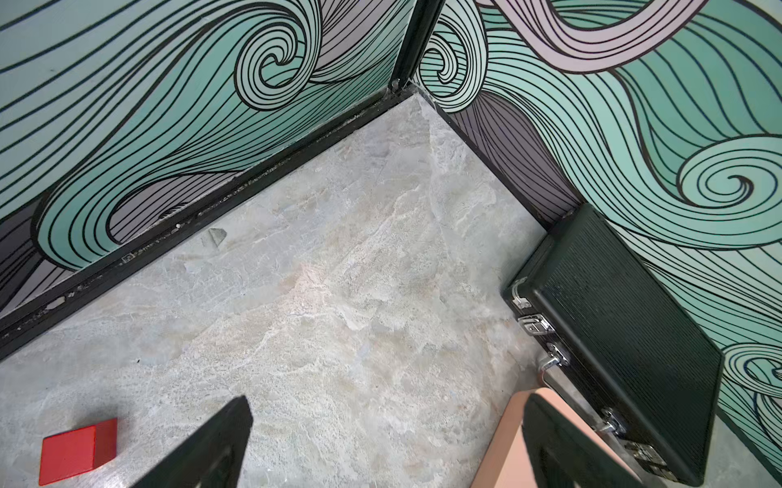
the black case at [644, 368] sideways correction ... 33 cm to the right
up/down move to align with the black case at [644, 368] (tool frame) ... 20 cm down
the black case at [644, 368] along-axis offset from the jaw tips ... 19 cm
